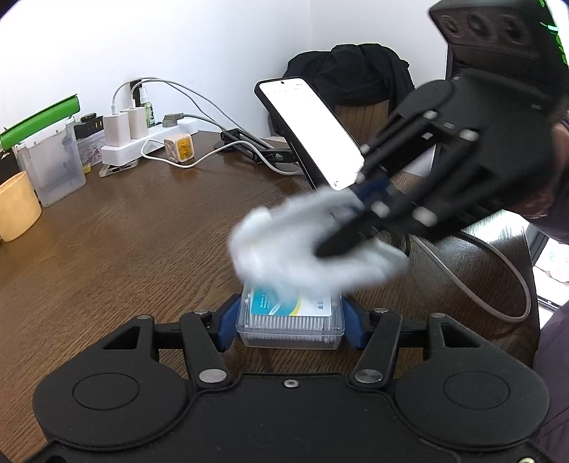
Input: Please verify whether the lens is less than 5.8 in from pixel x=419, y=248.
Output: No.
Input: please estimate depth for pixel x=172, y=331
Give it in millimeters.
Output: 87 mm.
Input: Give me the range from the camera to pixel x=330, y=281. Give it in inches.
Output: 5.3 in.
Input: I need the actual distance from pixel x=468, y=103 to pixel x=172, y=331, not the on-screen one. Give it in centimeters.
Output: 17.9 cm.
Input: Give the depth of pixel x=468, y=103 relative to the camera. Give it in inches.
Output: 4.3 in.
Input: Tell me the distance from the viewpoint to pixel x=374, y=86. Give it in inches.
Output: 32.7 in.
